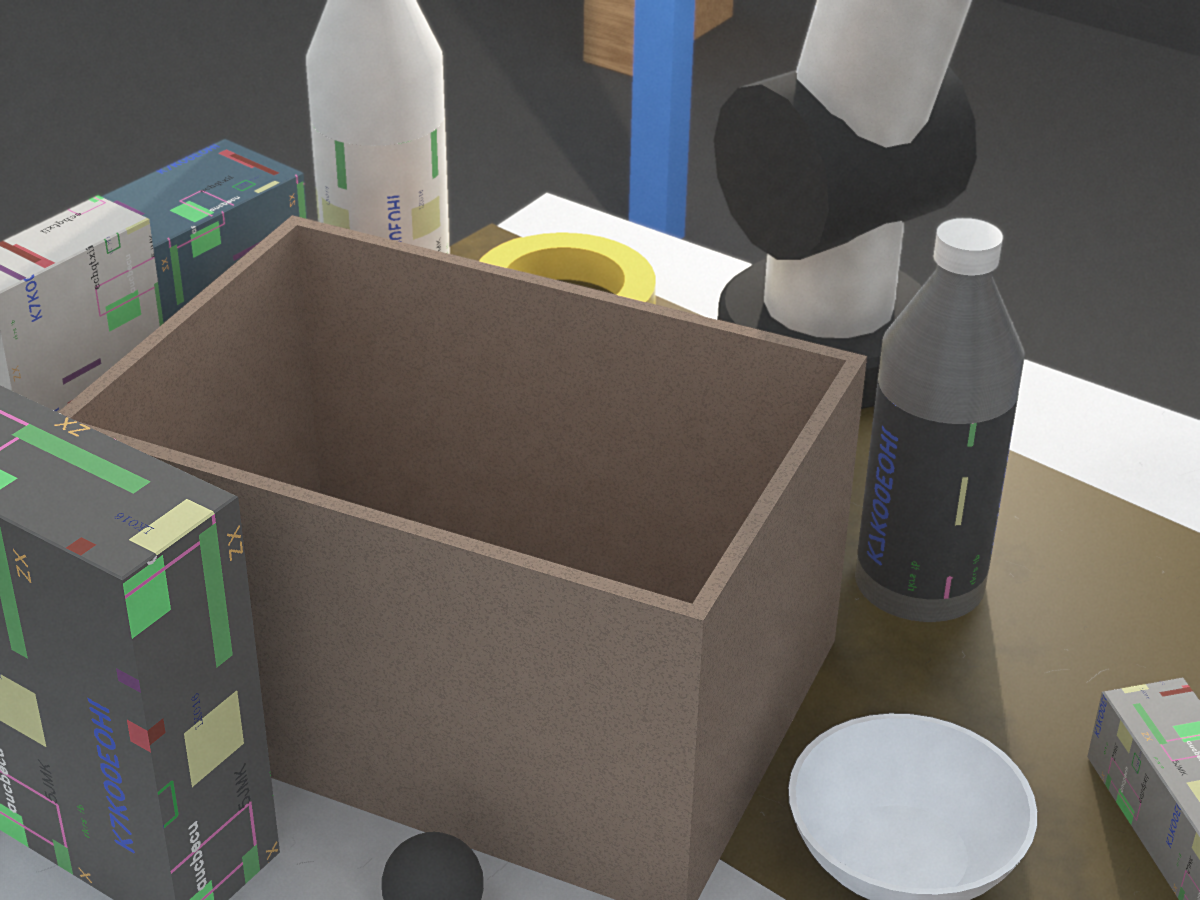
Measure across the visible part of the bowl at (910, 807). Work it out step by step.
True size ≈ 10.5 cm
Edge pixels: (791, 807), (1035, 807)
Size in the image = 1035 - 791 = 244 px
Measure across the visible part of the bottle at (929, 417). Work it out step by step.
True size ≈ 6.7 cm
Edge pixels: (874, 408), (1012, 431)
Size in the image = sqrt((1012 - 874)^2 + (431 - 408)^2) = 140 px
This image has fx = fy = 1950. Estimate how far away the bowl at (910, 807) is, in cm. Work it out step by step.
Distance from the camera = focal length * true size / size in the image = 1950 * 10.5 / 244 = 83.9 cm
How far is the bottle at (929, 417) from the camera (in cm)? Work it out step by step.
Distance from the camera = focal length * true size / size in the image = 1950 * 6.7 / 140 = 93.3 cm
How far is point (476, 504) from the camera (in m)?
1.022
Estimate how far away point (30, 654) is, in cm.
77.1
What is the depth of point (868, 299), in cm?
113.3
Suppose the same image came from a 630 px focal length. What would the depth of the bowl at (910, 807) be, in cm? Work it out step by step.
Distance from the camera = focal length * true size / size in the image = 630 * 10.5 / 244 = 27.1 cm
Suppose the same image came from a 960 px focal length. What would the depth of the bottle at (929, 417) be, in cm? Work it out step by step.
Distance from the camera = focal length * true size / size in the image = 960 * 6.7 / 140 = 45.9 cm
